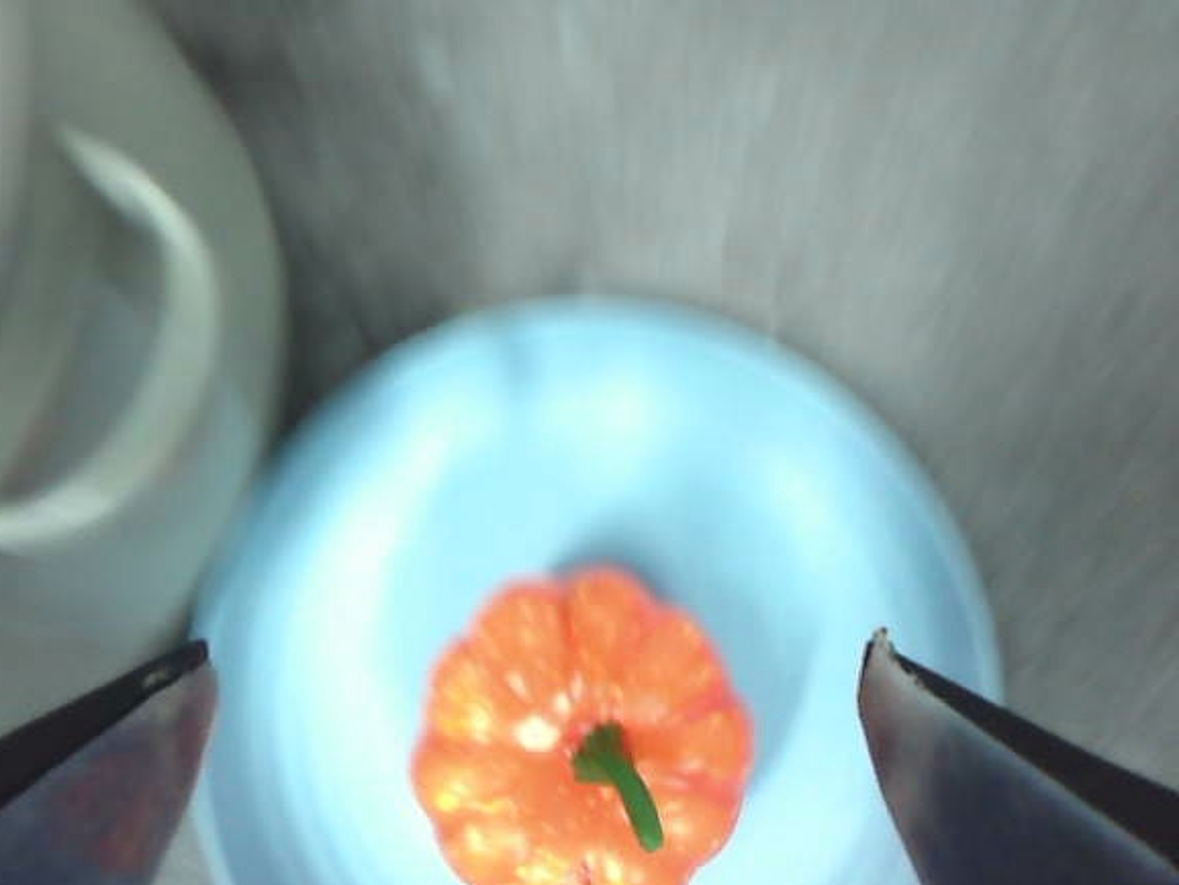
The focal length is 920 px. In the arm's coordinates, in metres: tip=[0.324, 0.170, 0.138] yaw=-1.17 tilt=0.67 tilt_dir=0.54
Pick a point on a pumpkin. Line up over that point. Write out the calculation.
Pumpkin: pixel (579, 749)
Where the gripper would land: (571, 698)
Error right in the image ≈ 0.001 m
Error up in the image ≈ -0.010 m
Image right, in the arm's axes = (cos(yaw), sin(yaw)) = (cos(-1.17), sin(-1.17)) = (0.390, -0.921)
Image up, in the arm's axes = (-sin(yaw), cos(yaw)) = (0.921, 0.390)
Move = error right × image right + error up × image up = 0.001 × (0.390, -0.921) + (-0.010) × (0.921, 0.390) = (-0.009, -0.005) m
Target = tip + move = (0.324, 0.170) + (-0.009, -0.005) = (0.315, 0.165) m
Distance to move = √((-0.009)² + (-0.005)²) = 0.010 m
Already lined up (within 0.02 m)? 0.010 < 0.02, so yes
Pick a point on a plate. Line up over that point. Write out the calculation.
Plate: pixel (587, 450)
Where the gripper would land: (571, 698)
Error right in the image ≈ 0.001 m
Error up in the image ≈ 0.074 m
Image right, in the arm's axes = (cos(yaw), sin(yaw)) = (cos(-1.17), sin(-1.17)) = (0.390, -0.921)
Image up, in the arm's axes = (-sin(yaw), cos(yaw)) = (0.921, 0.390)
Move = error right × image right + error up × image up = 0.001 × (0.390, -0.921) + 0.074 × (0.921, 0.390) = (0.069, 0.028) m
Target = tip + move = (0.324, 0.170) + (0.069, 0.028) = (0.393, 0.198) m
Distance to move = √(0.069² + 0.028²) = 0.074 m
Already lined up (within 0.02 m)? 0.074 ≥ 0.02, so no
